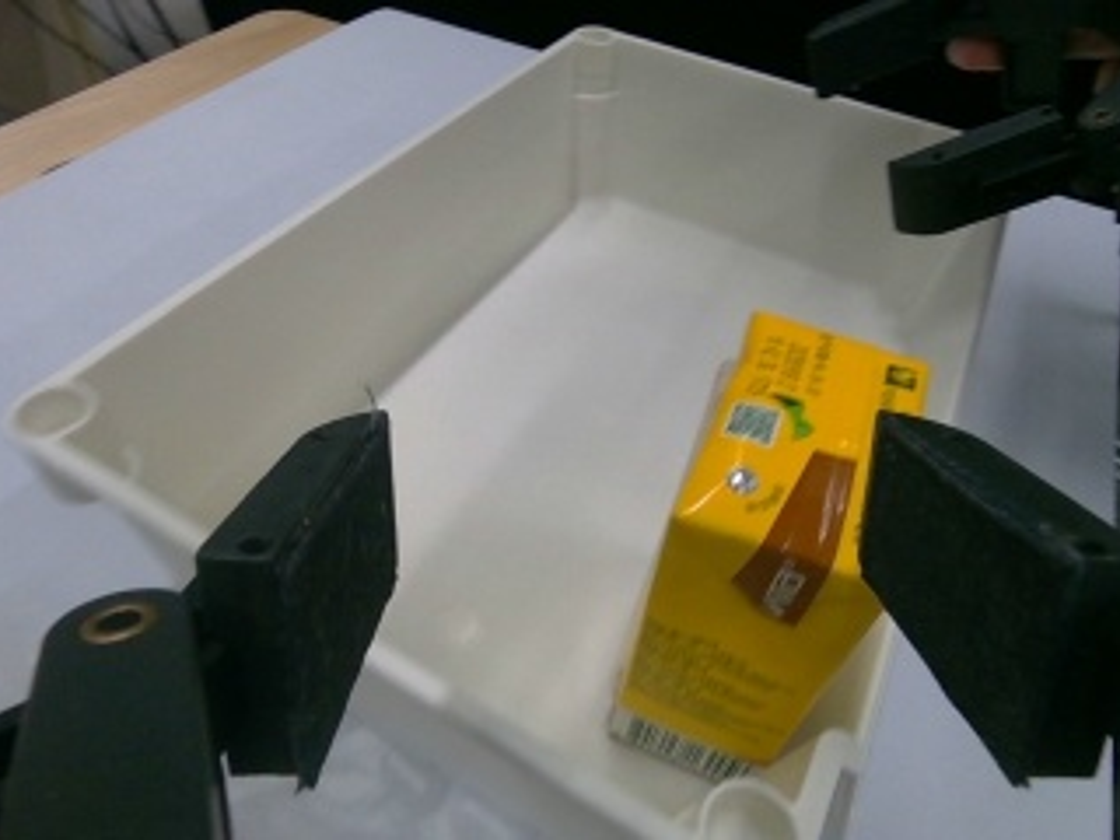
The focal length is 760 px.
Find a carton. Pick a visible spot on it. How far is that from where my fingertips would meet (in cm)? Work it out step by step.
Where the fingertips would meet: pixel (615, 470), depth ≈ 11.4 cm
Carton: pixel (761, 561), depth ≈ 14.5 cm
Forward = object depth − fingertip depth = 14.5 − 11.4 = 3.1 cm
Right of the fingertips ≈ 3.1 cm
Down from the fingertips ≈ 2.0 cm
Distance = √(forward² + right² + down²) = √(3.1² + 3.1² + 2.0²) = 4.8 cm
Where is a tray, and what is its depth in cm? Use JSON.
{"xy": [334, 299], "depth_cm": 25.3}
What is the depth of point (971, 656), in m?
0.079
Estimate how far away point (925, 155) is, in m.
0.193
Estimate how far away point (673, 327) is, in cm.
32.9
